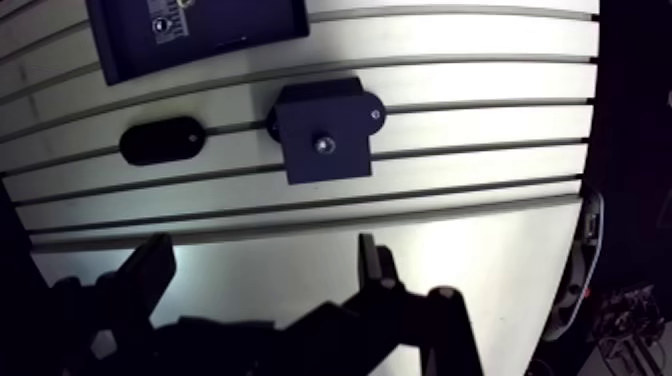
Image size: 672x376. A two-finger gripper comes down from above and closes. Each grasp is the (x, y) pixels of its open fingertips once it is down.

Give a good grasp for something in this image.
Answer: [[275, 136], [375, 125]]

